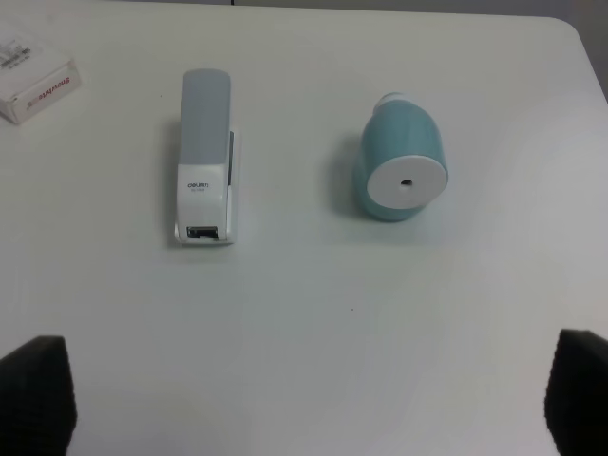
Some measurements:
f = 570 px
<question>Does moving the stapler to the image centre require decreasing its x-coordinate?</question>
<answer>no</answer>
<question>To centre the sharpener in a zoomed-in view, which direction should the image itself be dragged, right or left?</question>
<answer>left</answer>
<question>If the photo were rotated 90 degrees counterclockwise, would the stapler appear above or below the sharpener?</question>
<answer>below</answer>
